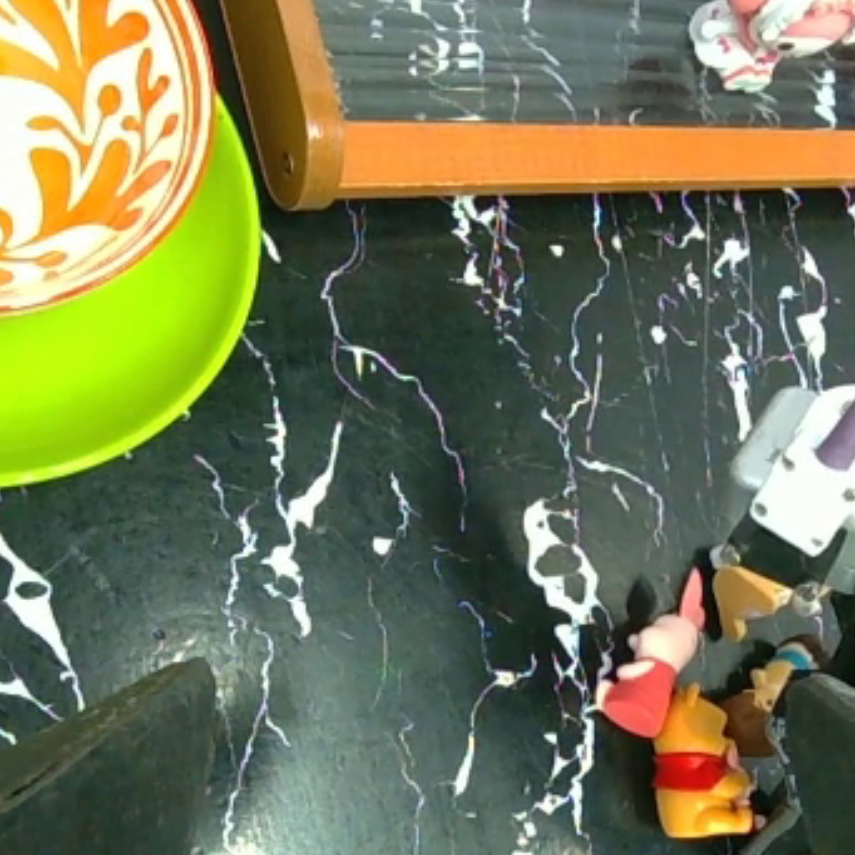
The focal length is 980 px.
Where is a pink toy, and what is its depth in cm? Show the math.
Location: (633, 700)
Endpoints: (632, 637), (689, 663)
Apparent size = √((689 − 632)² + (663 − 637)²) = 63 px
Real size ≈ 2.1 cm
Depth = focal length × real size ÷ apparent size = 980 × 2.1 ÷ 63 = 32.7 cm
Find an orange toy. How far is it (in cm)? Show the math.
Location: (700, 783)
Endpoints: (678, 693), (714, 834)
Apparent size = √((714 − 678)² + (834 − 693)²) = 146 px
Real size ≈ 4.6 cm
Depth = focal length × real size ÷ apparent size = 980 × 4.6 ÷ 146 = 30.9 cm
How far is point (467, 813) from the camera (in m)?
0.30
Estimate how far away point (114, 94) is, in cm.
24.0
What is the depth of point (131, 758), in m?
0.11
